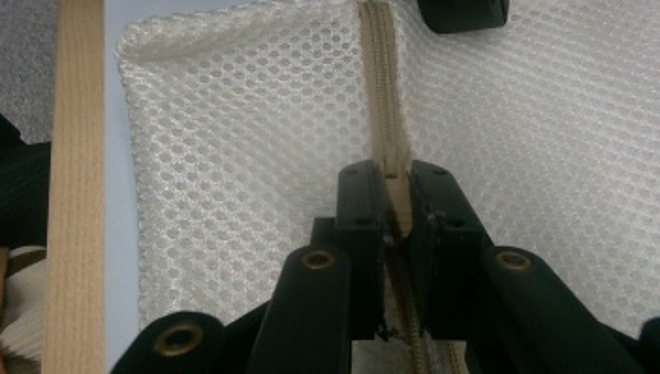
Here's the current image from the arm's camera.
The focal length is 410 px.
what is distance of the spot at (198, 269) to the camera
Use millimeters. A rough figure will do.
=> 96 mm
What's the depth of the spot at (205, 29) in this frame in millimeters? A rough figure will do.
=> 113 mm
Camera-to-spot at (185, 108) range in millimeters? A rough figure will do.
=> 108 mm
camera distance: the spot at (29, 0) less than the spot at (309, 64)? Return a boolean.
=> False
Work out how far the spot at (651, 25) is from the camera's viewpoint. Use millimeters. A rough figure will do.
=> 134 mm
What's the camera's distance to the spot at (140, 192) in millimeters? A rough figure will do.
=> 104 mm
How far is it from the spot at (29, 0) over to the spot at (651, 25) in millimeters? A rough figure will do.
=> 1158 mm
